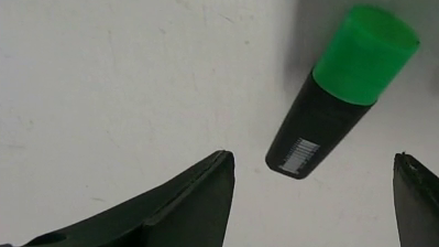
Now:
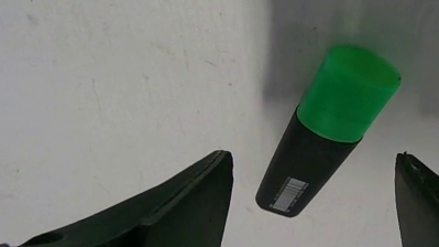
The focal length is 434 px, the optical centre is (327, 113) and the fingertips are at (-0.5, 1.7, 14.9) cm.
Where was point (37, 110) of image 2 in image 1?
[53, 62]
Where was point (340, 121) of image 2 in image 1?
[355, 83]
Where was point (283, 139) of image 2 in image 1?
[297, 99]
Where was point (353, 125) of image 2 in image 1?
[368, 87]
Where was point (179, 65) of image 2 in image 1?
[197, 20]
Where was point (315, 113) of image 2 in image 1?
[331, 73]
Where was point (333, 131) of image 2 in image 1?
[348, 93]
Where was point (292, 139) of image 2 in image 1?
[305, 100]
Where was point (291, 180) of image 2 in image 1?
[302, 141]
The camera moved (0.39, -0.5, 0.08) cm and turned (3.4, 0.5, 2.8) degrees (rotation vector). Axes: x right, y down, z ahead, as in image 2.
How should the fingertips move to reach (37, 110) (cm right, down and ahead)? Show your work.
In image 1: (53, 62)
Lens distortion: small
Corrected for the turn = (53, 62) rotated by (-3.4, -0.5, -2.8) degrees = (47, 101)
Shift in x = 47 - 37 = 10 px
Pixels from centre = 47 - 327 = -280 px
Depth = (focal length * move right - pixels from centre * move ahead) / shift = (434 * 0.39 - (-280) * 0.08) / 10 = (169.26 - (-22.4)) / 10 = 191.66 / 10 = 19.2 cm
Right of the camera = (x - centre x) * depth / focal length = (37 - 327) * 19.2 / 434 = -12.8 cm
Down from the camera = (y - centre y) * depth / focal length = (110 - 113) * 19.2 / 434 = -0.1 cm
From the fingertips = (right, down, depth) - fingertips = (-12.8, -0.1, 19.2) - (-0.5, 1.7, 14.9) = (-12.3, -1.8, 4.3) cm
Is that point where the fingertips would close? no
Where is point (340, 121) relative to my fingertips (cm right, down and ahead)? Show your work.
In image 1: (355, 83)
Lens distortion: small, but the point shifts too little to triangulate reliably
Depth ~ 15.1 cm
Right of the camera = (x - centre x) * depth / focal length = (340 - 327) * 15.1 / 434 = 0.5 cm
Down from the camera = (y - centre y) * depth / focal length = (121 - 113) * 15.1 / 434 = 0.3 cm
From the fingertips = (right, down, depth) - fingertips = (0.5, 0.3, 15.1) - (-0.5, 1.7, 14.9) = (1.0, -1.4, 0.2) cm
Is that point where the fingertips would close? maybe
